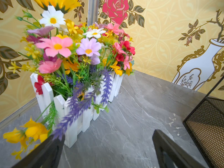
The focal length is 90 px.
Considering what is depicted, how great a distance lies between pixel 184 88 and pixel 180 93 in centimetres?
7.4

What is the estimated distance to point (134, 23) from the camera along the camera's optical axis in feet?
1.429

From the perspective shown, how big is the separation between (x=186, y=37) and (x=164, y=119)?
1.147 ft

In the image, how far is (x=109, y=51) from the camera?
0.176 metres

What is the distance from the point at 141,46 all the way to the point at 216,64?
0.326 m

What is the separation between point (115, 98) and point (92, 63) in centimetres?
19.1

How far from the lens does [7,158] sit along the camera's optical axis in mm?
147

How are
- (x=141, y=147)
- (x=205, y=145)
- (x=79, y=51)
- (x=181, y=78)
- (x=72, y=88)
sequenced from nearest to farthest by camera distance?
(x=79, y=51)
(x=72, y=88)
(x=141, y=147)
(x=205, y=145)
(x=181, y=78)

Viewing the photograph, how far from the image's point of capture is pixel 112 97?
289mm

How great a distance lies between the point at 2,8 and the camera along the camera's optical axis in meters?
0.164

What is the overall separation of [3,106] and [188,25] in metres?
0.664

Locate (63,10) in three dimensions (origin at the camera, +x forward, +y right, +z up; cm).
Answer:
(13.7, -7.4, 10.5)

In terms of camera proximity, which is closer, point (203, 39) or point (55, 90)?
point (55, 90)

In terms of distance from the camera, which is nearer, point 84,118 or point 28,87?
point 84,118

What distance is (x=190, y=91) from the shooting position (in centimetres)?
45.8

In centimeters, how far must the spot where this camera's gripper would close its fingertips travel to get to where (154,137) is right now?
4.7

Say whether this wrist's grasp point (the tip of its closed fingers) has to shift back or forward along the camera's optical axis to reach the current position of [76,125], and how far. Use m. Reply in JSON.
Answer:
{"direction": "forward", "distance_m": 0.059}

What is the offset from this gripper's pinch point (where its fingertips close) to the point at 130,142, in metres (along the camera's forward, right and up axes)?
(0.117, 0.045, -0.073)

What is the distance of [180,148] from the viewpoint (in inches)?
2.84

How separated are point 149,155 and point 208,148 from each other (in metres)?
0.140

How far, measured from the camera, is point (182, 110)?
0.338 meters

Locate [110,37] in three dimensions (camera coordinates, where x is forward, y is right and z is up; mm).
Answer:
(162, -4, 75)

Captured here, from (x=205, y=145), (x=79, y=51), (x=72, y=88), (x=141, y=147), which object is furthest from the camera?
(x=205, y=145)

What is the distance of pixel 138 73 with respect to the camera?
486 mm

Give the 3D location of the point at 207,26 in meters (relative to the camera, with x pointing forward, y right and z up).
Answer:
(0.382, 0.370, 0.211)

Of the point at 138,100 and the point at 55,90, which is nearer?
the point at 55,90

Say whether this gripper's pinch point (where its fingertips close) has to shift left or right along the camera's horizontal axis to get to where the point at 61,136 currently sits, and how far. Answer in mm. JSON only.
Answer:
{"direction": "left", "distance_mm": 41}
